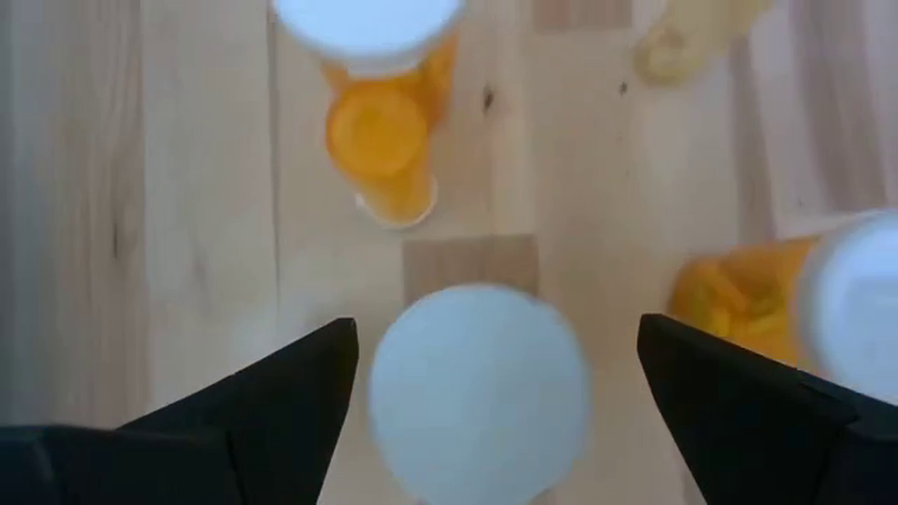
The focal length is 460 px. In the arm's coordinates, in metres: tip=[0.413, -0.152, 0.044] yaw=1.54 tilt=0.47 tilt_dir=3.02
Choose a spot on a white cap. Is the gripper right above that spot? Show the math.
White cap: pixel (477, 390)
Going straight down, the gripper lands at: (495, 336)
Error right in the picture ≈ -0.007 m
Error up in the picture ≈ -0.009 m
Picture right, in the arm's axes = (cos(yaw), sin(yaw)) = (cos(1.54), sin(1.54)) = (0.031, 1.000)
Picture up, in the arm's axes = (-sin(yaw), cos(yaw)) = (-1.000, 0.031)
Move = error right × picture right + error up × picture up = -0.007 × (0.031, 1.000) + (-0.009) × (-1.000, 0.031) = (0.009, -0.007) m
New position = tip + move = (0.413, -0.152) + (0.009, -0.007) = (0.422, -0.159) m
Distance to move = √(0.009² + (-0.007)²) = 0.011 m
Lined up (within 0.02 m)? 0.011 < 0.02, so yes
